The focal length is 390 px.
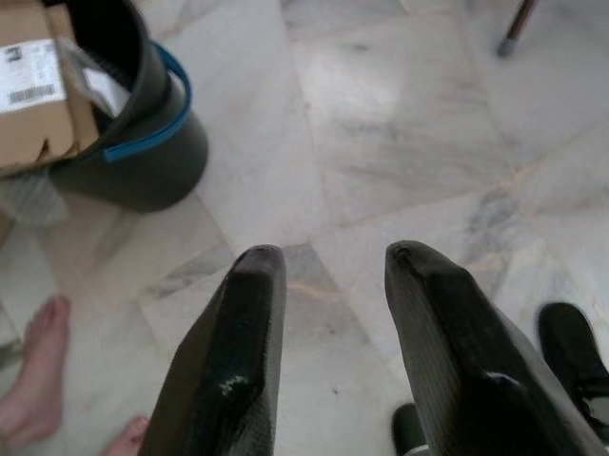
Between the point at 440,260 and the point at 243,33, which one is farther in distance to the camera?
the point at 243,33

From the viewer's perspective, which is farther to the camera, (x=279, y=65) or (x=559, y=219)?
(x=279, y=65)

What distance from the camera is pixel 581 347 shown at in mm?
572

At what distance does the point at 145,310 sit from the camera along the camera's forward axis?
2.424 ft

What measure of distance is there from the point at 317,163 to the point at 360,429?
464 millimetres

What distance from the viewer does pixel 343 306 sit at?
664mm

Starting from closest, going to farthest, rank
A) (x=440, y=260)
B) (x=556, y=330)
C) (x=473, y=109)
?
(x=440, y=260), (x=556, y=330), (x=473, y=109)

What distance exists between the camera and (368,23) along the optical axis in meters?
0.792

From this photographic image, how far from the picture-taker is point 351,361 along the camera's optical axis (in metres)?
0.643

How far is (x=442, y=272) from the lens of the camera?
74 mm

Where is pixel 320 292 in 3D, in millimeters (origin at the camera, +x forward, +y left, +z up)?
(676, -28, -113)

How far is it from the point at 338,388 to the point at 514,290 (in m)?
0.331

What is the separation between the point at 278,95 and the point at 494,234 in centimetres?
48.2

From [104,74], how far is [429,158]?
54.1 cm

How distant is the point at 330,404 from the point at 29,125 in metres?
0.594

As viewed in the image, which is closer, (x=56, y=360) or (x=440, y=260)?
(x=440, y=260)

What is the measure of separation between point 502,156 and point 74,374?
2.923ft

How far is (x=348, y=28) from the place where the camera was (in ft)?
2.601

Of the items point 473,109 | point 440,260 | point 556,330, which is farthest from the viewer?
point 473,109

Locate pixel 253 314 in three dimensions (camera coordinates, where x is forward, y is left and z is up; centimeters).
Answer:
(6.5, 0.9, -1.5)

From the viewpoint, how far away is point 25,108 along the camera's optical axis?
0.501 m

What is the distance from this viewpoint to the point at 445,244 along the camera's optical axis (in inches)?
25.96

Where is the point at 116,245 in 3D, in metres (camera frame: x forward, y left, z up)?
(0.789, 0.383, -0.037)
